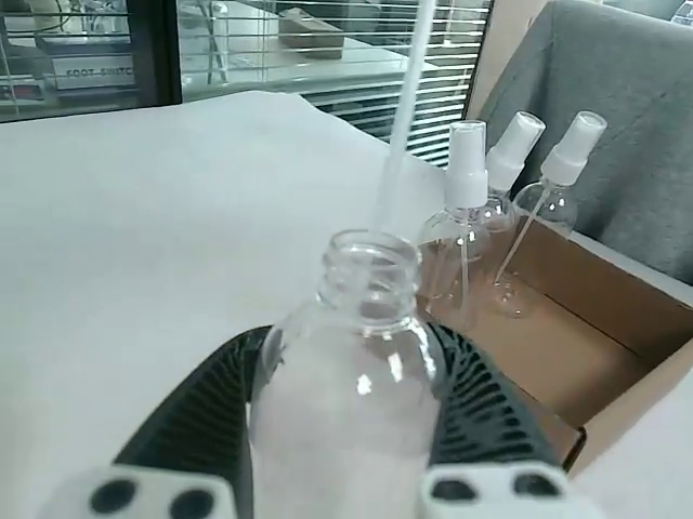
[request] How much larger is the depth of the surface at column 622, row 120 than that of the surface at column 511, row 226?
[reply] Roughly 11.0 cm.
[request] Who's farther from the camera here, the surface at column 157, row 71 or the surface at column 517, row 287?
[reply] The surface at column 157, row 71.
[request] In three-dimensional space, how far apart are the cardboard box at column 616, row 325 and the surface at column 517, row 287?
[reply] Roughly 7.3 cm.
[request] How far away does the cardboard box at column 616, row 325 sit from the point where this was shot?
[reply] Roughly 34.6 cm.
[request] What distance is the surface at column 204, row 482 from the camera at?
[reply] Roughly 7.2 cm.
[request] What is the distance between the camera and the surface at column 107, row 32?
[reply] Roughly 63.0 cm.
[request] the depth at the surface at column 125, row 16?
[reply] Roughly 63.1 cm.
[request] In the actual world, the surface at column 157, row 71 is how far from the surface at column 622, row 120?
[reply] Roughly 57.5 cm.
